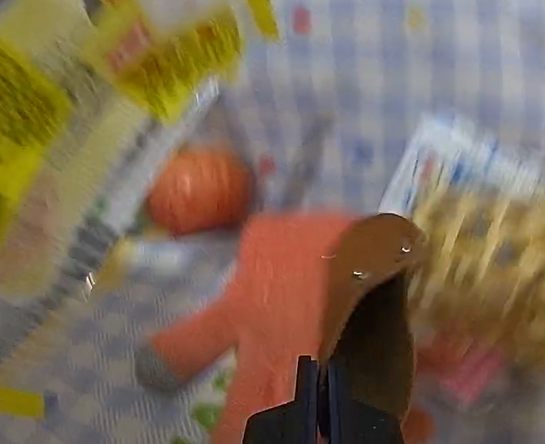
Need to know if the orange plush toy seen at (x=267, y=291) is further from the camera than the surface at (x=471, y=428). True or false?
true
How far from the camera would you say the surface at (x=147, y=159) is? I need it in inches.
7.7 in
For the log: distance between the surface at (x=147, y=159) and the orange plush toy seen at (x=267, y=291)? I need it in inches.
4.2 in
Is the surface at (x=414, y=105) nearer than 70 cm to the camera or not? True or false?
true
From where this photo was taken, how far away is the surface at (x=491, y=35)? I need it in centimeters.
25.2 cm
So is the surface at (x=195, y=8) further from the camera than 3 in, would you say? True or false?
true
